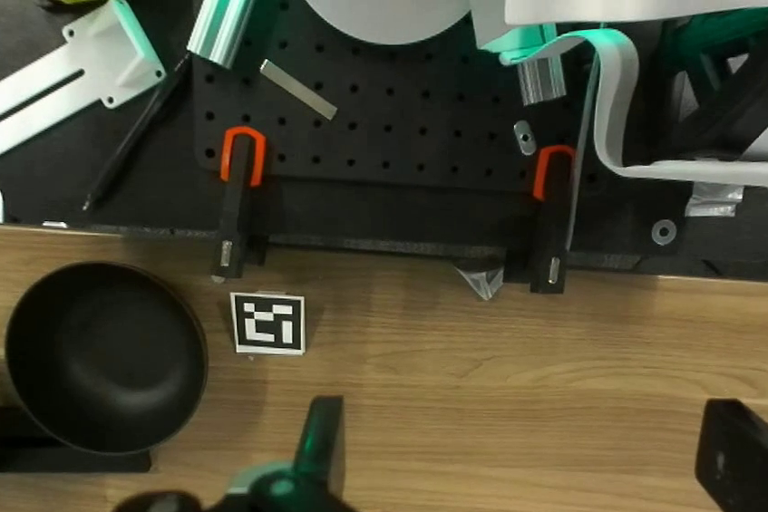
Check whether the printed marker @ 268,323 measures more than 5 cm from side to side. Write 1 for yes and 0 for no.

1

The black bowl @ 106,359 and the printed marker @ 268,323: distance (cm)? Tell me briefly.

Somewhere around 16.0 cm.

